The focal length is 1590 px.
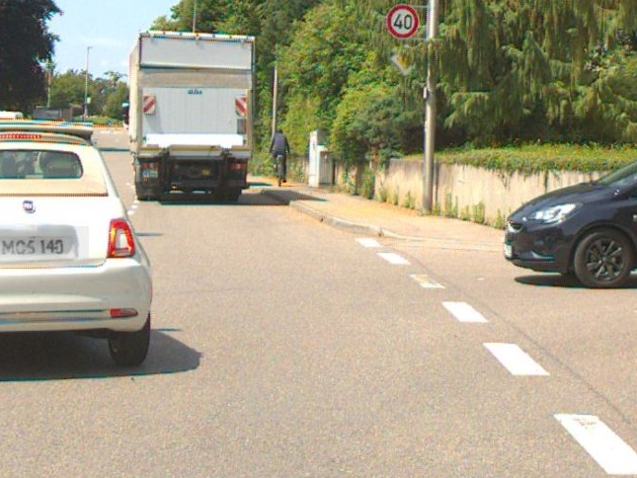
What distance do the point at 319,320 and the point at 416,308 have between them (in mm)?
1401

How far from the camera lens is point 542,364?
10.8m

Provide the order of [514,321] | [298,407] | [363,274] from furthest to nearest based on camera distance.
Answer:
1. [363,274]
2. [514,321]
3. [298,407]

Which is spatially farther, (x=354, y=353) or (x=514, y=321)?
(x=514, y=321)

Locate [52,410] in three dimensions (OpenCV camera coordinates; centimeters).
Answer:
(-146, 89, 887)

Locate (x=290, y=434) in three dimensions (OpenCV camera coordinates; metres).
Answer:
(-0.14, 0.95, 8.25)

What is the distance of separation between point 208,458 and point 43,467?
0.77 m

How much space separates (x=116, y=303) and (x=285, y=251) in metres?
11.2

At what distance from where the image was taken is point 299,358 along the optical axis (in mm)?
10936

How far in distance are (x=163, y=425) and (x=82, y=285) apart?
5.57 ft

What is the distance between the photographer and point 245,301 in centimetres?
1472

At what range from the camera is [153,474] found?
7.22 metres

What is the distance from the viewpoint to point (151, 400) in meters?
9.25

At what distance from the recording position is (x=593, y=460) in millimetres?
7645

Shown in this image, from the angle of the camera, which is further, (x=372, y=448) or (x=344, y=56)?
(x=344, y=56)

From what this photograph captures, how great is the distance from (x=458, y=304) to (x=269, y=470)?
24.3 ft

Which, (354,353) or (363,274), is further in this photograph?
(363,274)

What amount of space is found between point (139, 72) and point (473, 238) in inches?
561

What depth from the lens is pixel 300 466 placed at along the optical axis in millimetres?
7466

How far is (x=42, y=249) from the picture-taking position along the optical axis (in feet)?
32.5

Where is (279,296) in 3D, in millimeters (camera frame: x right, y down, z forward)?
(-357, 514, 15126)

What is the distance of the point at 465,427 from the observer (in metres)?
8.39

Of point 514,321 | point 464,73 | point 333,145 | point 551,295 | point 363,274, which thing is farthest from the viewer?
point 333,145
